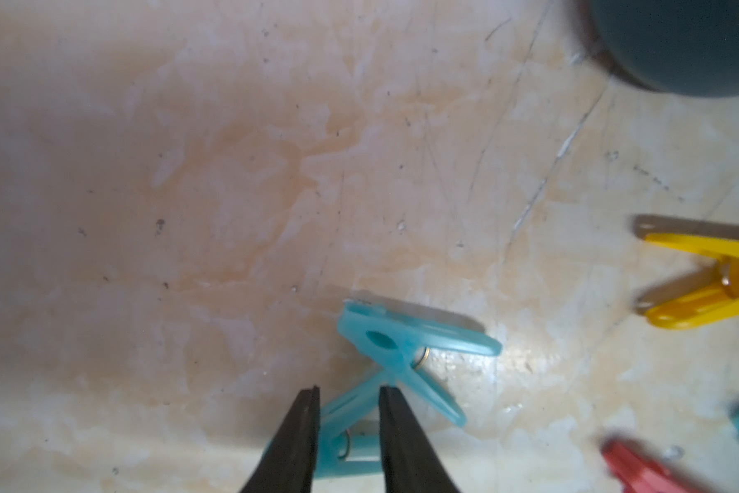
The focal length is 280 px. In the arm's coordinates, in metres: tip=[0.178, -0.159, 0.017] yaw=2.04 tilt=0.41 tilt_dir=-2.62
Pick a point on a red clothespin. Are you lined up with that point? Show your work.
Red clothespin: at (646, 478)
Going straight down, the gripper lands at: (347, 384)
Gap right in the image ≈ 0.101 m
Gap up in the image ≈ -0.023 m
Image right, in the arm's axes = (cos(yaw), sin(yaw)) = (cos(2.04), sin(2.04)) = (-0.452, 0.892)
Image up, in the arm's axes = (-sin(yaw), cos(yaw)) = (-0.892, -0.452)
Move = gap right × image right + gap up × image up = 0.101 × (-0.452, 0.892) + (-0.023) × (-0.892, -0.452) = (-0.025, 0.100) m
Goal = tip + move = (0.178, -0.159) + (-0.025, 0.100) = (0.153, -0.059) m
Distance to move = √((-0.025)² + 0.100²) = 0.103 m
Lined up (within 0.02 m)? 0.103 ≥ 0.02, so no
